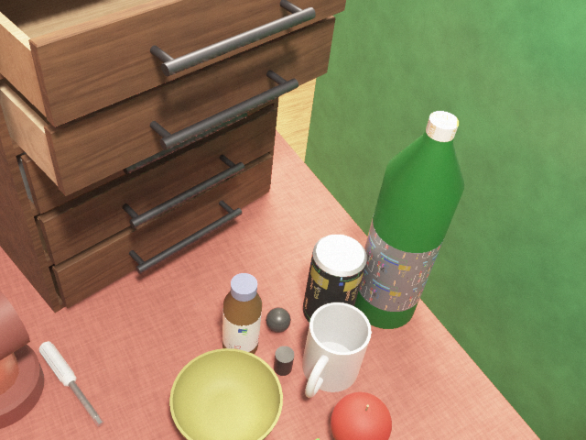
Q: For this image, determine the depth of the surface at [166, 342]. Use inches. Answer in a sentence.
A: From where the picture was taken, the surface at [166, 342] is about 30.6 inches away.
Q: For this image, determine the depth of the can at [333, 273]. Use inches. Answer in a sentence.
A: The camera's distance to the can at [333, 273] comes out to 28.6 inches.
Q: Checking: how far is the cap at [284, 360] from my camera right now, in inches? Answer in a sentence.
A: The cap at [284, 360] lies at roughly 29.1 inches from the camera.
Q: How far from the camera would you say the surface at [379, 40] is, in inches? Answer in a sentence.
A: From where the picture was taken, the surface at [379, 40] is about 44.3 inches away.
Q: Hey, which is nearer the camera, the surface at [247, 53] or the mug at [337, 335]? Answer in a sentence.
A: Checking the surface at [247, 53] against the mug at [337, 335], the one with less depth is the surface at [247, 53].
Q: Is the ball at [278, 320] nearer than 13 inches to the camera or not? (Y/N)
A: N.
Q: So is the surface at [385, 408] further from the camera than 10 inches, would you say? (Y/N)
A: Y.
